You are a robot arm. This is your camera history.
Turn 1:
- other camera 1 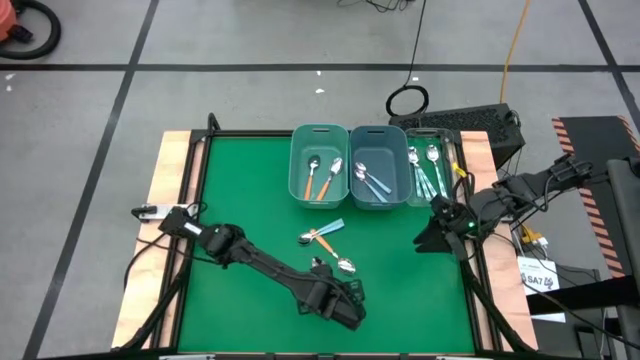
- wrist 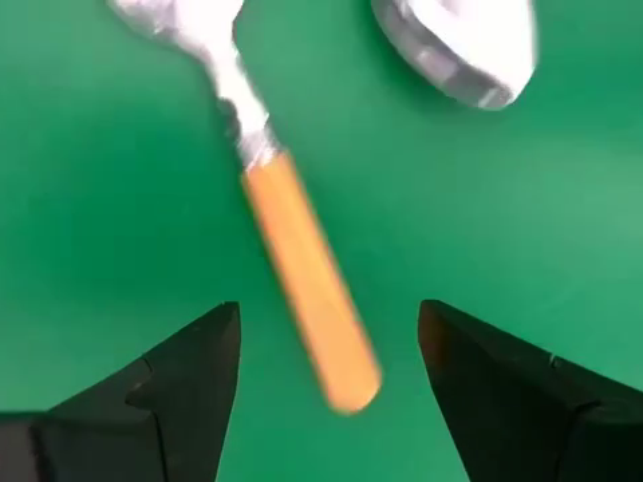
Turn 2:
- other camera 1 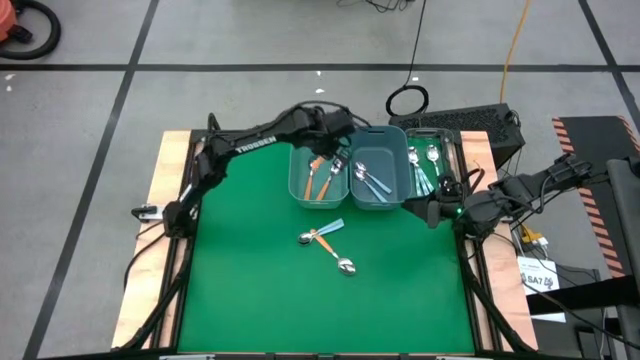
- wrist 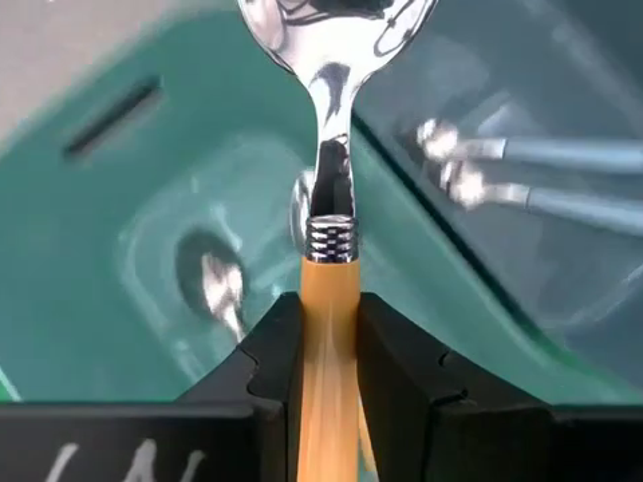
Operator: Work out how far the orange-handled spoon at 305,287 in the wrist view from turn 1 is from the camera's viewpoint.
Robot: roughly 5.5 inches
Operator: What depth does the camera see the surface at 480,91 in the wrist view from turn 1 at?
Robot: roughly 5.1 inches
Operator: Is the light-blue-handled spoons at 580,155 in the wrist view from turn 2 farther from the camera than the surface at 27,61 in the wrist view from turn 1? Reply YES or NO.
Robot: YES
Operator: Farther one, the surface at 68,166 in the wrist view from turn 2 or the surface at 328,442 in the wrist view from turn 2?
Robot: the surface at 68,166 in the wrist view from turn 2
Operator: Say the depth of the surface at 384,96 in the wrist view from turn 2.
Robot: roughly 11.4 inches
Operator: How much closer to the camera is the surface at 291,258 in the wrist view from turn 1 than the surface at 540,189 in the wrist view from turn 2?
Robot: 5.9 inches
